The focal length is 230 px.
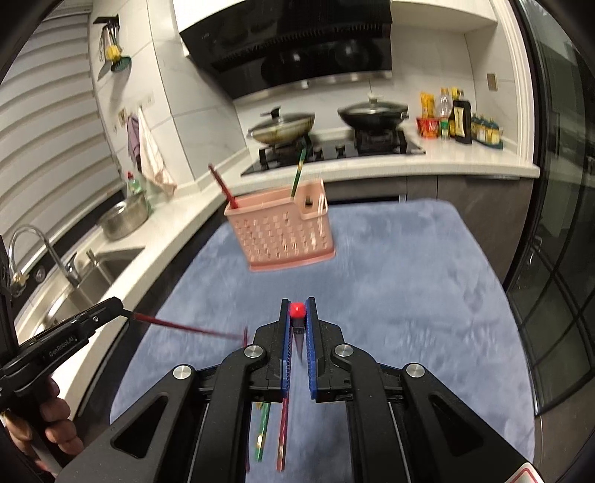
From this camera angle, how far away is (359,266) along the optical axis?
428 millimetres

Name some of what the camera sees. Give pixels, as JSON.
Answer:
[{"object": "bright red chopstick", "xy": [297, 309]}]

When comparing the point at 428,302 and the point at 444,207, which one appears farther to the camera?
the point at 444,207

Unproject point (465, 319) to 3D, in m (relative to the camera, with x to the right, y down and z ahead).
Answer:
(0.255, 0.107, 0.275)

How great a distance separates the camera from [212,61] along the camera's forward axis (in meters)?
0.754

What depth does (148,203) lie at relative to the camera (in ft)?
3.169

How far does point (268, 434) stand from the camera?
0.221m

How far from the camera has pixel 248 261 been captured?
481mm

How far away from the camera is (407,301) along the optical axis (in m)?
0.338

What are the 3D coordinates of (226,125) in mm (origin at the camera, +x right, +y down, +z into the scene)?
(-402, -686, 1093)

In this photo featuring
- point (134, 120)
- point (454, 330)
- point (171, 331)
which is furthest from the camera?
point (134, 120)

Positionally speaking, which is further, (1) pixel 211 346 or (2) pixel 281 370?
(1) pixel 211 346

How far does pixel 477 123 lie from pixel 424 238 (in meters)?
0.958

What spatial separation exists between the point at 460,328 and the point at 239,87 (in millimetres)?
1360

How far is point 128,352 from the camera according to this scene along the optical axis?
394mm

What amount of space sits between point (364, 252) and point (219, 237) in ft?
1.352

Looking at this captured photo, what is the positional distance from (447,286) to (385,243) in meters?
0.166

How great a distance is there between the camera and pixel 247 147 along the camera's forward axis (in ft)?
4.305
